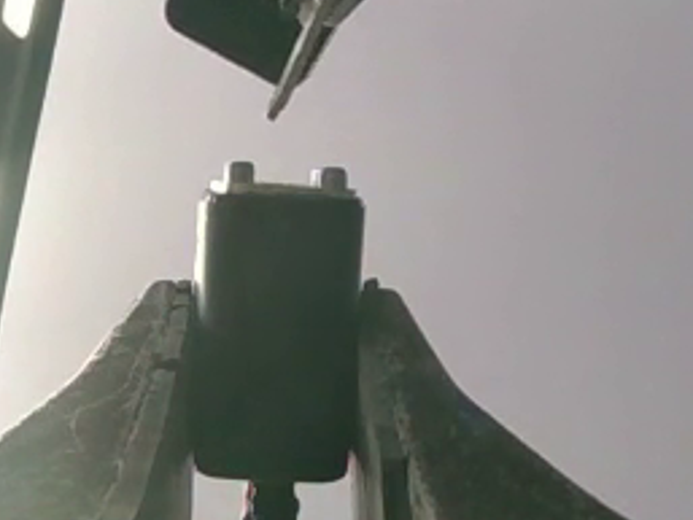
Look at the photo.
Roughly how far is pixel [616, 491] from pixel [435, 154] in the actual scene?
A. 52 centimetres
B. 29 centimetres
B.
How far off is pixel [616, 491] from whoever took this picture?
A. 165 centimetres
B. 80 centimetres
B.
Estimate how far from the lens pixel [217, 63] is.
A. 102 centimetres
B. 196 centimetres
A.
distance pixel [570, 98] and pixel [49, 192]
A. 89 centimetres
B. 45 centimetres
B.
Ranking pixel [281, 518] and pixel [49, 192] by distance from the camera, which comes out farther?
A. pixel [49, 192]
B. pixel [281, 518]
A.
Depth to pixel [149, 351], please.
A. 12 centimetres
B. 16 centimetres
A.
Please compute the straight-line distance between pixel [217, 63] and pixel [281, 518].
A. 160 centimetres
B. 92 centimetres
B.
